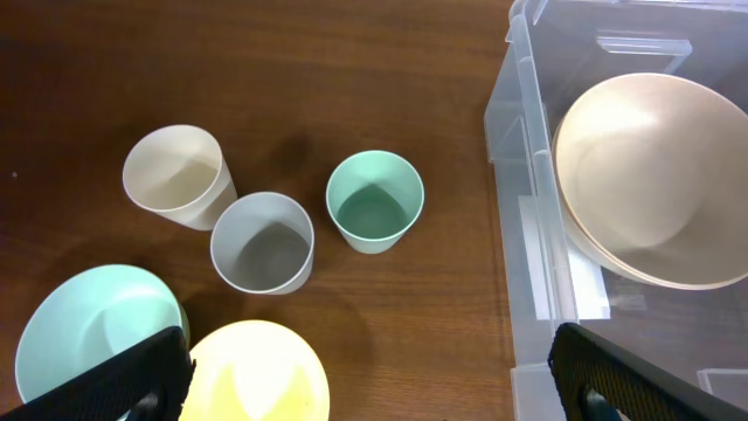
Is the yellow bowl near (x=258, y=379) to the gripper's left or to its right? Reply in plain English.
In this image, the yellow bowl near (x=258, y=379) sits on the gripper's left.
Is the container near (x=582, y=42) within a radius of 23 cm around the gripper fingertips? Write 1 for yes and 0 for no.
0
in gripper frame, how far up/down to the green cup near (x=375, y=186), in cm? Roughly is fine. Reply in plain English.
The gripper's vertical error to the green cup near (x=375, y=186), expressed in its own frame, is 7 cm down.
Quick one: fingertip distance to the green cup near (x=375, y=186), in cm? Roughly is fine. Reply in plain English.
The gap from the gripper tips to the green cup near (x=375, y=186) is around 27 cm.
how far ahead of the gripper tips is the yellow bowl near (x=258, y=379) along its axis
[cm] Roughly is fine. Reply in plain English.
For the fingertips to be even with the yellow bowl near (x=258, y=379), the arm must advance 16 cm.
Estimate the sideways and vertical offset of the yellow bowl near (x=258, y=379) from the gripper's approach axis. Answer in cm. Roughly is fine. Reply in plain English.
The alignment correction needed for the yellow bowl near (x=258, y=379) in gripper coordinates is 10 cm to the left and 20 cm down.
